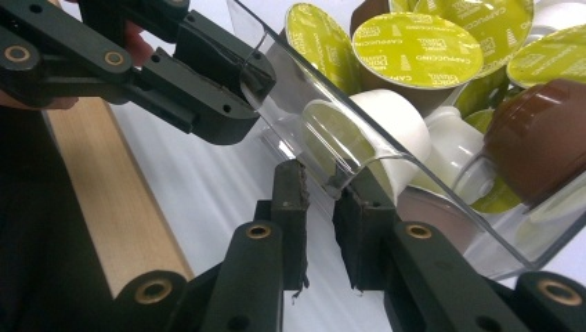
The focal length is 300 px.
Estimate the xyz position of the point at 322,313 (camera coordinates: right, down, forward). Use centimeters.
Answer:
(1.5, 7.4, 15.1)

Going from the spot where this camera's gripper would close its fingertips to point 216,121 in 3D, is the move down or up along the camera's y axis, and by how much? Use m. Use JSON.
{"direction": "up", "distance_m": 0.022}

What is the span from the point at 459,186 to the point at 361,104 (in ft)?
0.150

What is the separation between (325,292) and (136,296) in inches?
4.74

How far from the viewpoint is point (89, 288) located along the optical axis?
19.1 cm

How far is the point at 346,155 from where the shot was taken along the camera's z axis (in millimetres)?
90

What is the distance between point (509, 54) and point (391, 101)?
8.3cm

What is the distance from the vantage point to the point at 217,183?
19.4cm

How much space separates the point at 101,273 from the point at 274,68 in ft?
0.585

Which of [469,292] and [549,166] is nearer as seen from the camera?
[469,292]

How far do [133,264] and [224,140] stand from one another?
5.02 inches

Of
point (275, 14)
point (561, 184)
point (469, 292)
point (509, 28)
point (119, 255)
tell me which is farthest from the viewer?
point (275, 14)

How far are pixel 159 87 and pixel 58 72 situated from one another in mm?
27

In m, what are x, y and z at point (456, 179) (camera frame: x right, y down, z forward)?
(0.058, 0.005, 0.105)

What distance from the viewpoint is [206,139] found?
0.371ft

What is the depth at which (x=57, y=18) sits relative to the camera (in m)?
0.089

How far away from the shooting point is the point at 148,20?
0.119 metres

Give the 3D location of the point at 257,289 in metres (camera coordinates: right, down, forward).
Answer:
(-0.006, 0.021, 0.051)

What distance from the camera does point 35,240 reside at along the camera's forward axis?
0.670 ft

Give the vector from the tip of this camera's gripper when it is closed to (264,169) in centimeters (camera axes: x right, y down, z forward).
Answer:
(-2.7, -0.4, 8.7)

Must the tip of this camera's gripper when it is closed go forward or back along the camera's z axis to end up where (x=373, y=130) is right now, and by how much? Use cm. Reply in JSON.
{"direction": "back", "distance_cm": 2.5}

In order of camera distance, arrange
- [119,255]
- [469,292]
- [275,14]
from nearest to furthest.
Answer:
1. [469,292]
2. [119,255]
3. [275,14]

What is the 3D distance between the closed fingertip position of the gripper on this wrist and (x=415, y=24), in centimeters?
7.8

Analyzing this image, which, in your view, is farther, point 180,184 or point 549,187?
point 180,184

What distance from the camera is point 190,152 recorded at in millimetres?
209

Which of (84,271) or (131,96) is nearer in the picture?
(131,96)

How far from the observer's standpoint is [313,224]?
0.177m
